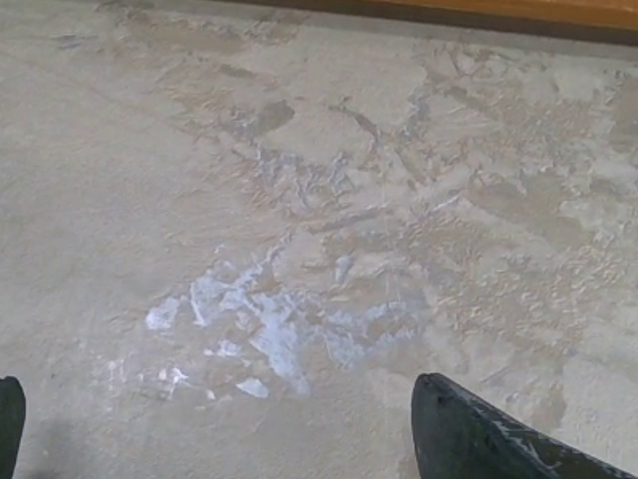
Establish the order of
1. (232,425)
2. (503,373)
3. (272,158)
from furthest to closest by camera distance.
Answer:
1. (272,158)
2. (503,373)
3. (232,425)

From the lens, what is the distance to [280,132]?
230 mm

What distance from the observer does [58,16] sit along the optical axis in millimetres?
240

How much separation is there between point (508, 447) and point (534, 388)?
10.4cm

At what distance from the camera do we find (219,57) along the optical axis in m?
0.242

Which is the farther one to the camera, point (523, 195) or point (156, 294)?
point (523, 195)

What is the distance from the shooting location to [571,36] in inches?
10.85

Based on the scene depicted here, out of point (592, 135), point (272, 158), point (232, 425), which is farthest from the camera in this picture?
point (592, 135)

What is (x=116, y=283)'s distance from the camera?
19.3 cm

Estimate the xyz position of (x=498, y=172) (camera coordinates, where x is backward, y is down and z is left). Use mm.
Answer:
(-237, -22, -59)

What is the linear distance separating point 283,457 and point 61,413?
0.059m

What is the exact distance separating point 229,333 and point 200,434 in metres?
0.029

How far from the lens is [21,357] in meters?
0.177

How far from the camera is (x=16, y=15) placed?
0.237 m

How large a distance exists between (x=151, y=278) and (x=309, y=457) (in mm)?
67

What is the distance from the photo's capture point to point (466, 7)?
249 mm

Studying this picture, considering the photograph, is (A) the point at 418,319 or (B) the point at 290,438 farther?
(A) the point at 418,319

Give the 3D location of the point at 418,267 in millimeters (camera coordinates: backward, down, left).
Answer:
(-213, 9, -29)

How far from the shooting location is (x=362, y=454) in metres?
0.181

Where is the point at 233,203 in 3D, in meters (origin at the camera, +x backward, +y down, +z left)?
(-0.213, -0.011, 0.027)

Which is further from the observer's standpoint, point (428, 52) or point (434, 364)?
point (428, 52)

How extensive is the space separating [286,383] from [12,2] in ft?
0.550

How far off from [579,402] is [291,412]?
0.081 meters
